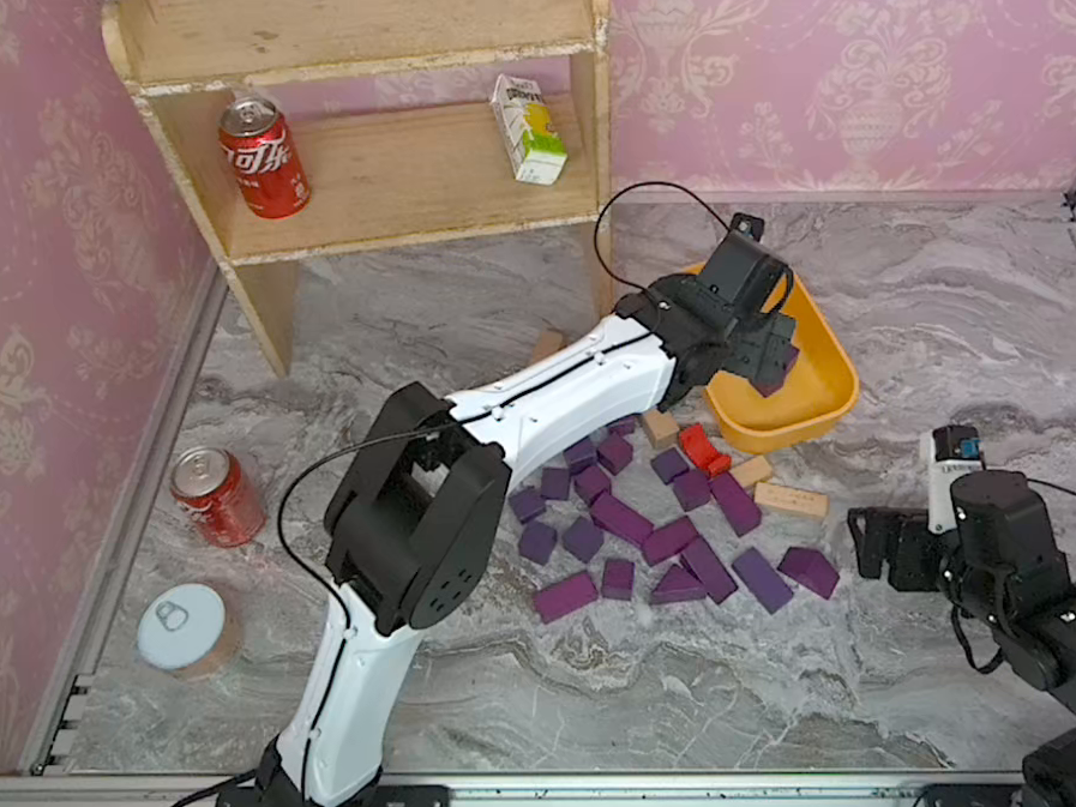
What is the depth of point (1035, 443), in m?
0.99
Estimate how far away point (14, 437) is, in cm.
83.3
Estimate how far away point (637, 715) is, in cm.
81.7
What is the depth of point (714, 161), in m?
1.22
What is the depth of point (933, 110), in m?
1.15
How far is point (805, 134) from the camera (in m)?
1.18
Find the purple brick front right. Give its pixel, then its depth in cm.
(769, 588), 88.7 cm
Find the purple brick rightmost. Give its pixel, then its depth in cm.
(810, 568), 88.0 cm
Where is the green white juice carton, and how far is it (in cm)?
(524, 116), 94.1 cm
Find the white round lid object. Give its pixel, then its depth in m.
(180, 624), 0.814 m
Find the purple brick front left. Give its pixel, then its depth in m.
(552, 601), 0.881 m
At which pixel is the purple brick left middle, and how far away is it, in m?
(535, 541), 0.908 m
